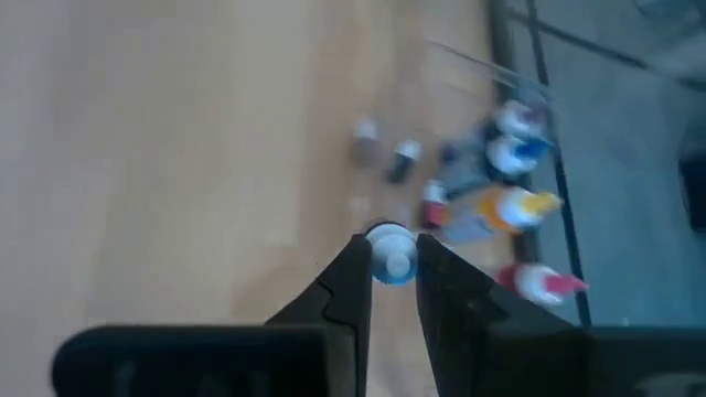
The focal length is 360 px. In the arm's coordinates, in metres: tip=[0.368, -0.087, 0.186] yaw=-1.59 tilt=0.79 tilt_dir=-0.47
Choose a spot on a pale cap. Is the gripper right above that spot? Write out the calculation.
Pale cap: pixel (389, 260)
Where the gripper would land: (387, 261)
Error right in the picture ≈ -0.003 m
Error up in the picture ≈ -0.001 m
Picture right, in the arm's axes = (cos(yaw), sin(yaw)) = (cos(-1.59), sin(-1.59)) = (-0.019, -1.000)
Picture up, in the arm's axes = (-sin(yaw), cos(yaw)) = (1.000, -0.019)
Move = error right × picture right + error up × picture up = -0.003 × (-0.019, -1.000) + (-0.001) × (1.000, -0.019) = (-0.001, 0.003) m
New position = tip + move = (0.368, -0.087) + (-0.001, 0.003) = (0.367, -0.084) m
Distance to move = √((-0.001)² + 0.003²) = 0.003 m
Lined up (within 0.02 m)? 0.003 < 0.02, so yes
